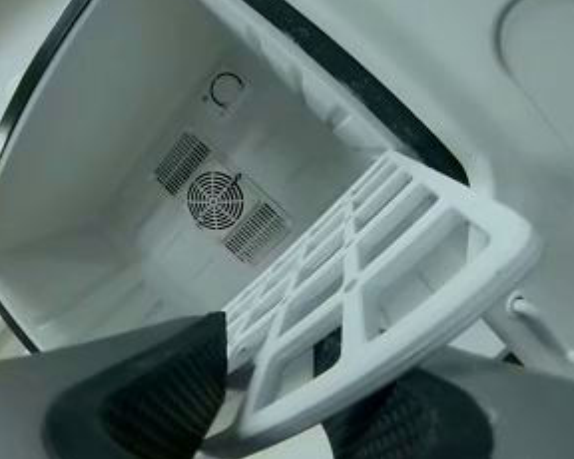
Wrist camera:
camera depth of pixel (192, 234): 16.6in
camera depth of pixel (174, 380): 3.2in
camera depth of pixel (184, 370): 3.4in
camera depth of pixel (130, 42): 8.3in
